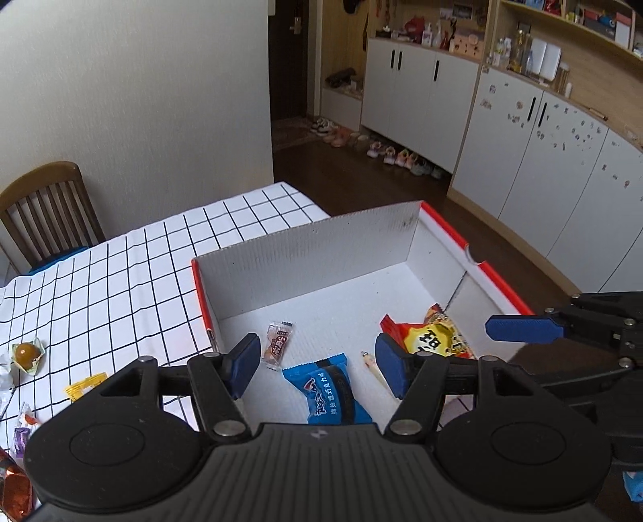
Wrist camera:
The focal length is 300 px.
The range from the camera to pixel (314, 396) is 26.4 cm.
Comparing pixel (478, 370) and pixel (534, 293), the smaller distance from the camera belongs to pixel (478, 370).
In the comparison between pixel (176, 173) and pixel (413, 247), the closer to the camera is pixel (413, 247).
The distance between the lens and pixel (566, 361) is 102.6 cm.
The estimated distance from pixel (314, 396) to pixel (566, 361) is 144.9 cm.
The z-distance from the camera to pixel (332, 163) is 221.7 cm.
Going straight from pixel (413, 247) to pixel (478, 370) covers 32.4 cm.
